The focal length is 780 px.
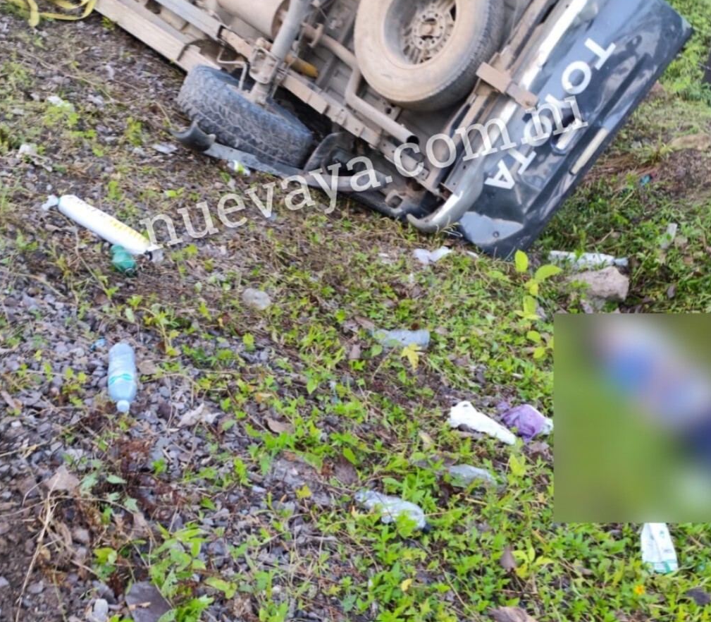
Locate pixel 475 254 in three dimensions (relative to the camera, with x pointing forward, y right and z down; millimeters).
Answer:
(4448, 683, -322)

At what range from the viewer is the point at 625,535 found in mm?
2819

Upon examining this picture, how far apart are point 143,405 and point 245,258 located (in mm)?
1245

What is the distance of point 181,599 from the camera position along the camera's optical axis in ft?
6.77

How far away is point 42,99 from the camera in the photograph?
14.0 feet

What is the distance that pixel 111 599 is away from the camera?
2.02 meters

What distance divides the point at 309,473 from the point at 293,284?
1180mm

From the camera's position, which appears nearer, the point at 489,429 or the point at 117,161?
the point at 489,429

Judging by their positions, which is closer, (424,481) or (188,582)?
(188,582)

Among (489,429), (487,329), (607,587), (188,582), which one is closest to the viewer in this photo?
(188,582)

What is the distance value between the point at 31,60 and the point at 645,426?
4.32m

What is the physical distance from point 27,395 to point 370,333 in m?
1.53

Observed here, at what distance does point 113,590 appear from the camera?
2.04 m

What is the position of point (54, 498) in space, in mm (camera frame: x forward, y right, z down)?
(2157, -827, 516)

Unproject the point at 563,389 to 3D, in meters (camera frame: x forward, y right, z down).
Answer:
(1.67, 0.44, 0.17)

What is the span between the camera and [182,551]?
2.17 metres

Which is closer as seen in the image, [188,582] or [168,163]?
[188,582]

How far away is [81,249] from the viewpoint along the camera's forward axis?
3.20 meters

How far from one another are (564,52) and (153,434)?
2.94 meters

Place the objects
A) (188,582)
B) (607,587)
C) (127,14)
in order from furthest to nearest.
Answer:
(127,14), (607,587), (188,582)

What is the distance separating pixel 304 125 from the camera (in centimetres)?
472

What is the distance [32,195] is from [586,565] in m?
2.69

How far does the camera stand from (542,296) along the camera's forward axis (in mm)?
4266
